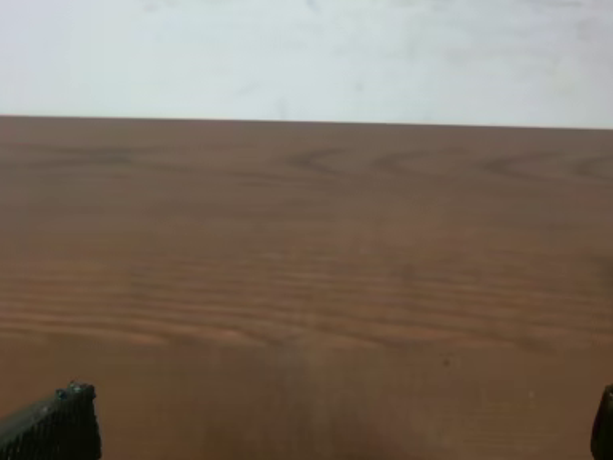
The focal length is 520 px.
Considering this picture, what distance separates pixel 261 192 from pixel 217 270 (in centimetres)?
11.5

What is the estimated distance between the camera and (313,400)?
0.295 m

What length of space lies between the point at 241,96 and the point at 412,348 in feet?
1.268

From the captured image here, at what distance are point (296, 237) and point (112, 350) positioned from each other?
16.3cm

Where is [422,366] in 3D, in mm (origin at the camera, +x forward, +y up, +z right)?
(312, -83, 71)

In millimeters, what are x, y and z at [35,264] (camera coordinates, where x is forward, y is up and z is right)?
(401, -26, -203)

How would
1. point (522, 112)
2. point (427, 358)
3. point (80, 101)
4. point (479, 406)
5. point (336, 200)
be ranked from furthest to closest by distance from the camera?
point (80, 101), point (522, 112), point (336, 200), point (427, 358), point (479, 406)

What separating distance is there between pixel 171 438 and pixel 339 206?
247 mm

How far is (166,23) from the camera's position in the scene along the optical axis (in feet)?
1.844

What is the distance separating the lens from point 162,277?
386mm

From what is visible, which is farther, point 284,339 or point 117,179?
point 117,179

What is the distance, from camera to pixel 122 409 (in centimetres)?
29.3

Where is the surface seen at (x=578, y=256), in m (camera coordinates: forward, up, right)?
(0.397, -0.021, 0.216)

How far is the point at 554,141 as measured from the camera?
0.570 metres

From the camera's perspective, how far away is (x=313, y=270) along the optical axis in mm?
390

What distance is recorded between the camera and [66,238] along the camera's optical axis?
1.406 feet

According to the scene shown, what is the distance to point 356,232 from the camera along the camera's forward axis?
0.428m

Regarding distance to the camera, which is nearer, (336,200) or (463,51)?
(336,200)

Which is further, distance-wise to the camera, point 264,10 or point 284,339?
point 264,10

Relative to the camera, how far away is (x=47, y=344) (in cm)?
33.4

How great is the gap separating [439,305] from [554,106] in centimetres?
35.1

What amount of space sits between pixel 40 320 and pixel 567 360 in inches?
13.40

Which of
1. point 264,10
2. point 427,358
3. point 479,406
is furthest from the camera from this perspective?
point 264,10
